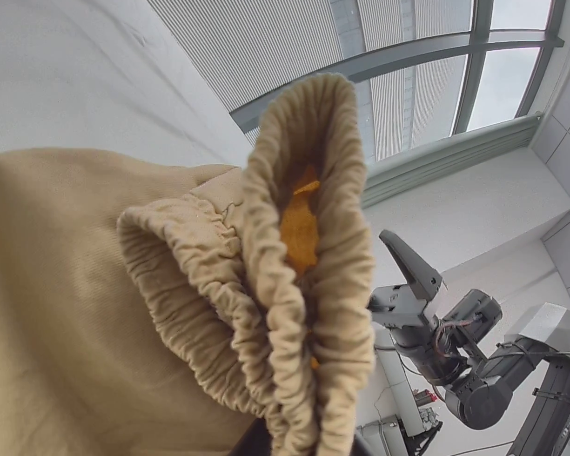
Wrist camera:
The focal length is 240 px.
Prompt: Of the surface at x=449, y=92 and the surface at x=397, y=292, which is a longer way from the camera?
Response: surface at x=449, y=92

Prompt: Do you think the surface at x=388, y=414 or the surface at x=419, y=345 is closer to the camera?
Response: surface at x=419, y=345

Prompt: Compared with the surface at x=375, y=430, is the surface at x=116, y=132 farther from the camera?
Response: No.

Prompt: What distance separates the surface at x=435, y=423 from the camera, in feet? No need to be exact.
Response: 5

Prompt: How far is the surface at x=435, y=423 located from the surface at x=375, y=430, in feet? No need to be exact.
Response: 2

